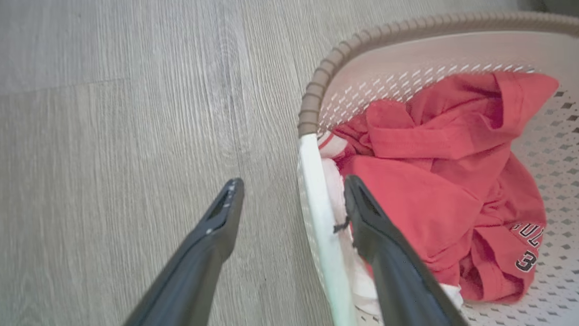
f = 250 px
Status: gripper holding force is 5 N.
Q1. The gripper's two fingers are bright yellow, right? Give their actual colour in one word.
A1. Black

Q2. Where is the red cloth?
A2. In the basket

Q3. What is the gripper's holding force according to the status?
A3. The gripper's holding force is 5 N.

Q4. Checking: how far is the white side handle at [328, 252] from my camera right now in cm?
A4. 11.0

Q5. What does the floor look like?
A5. It is a greyish floor with a wood-grain look.

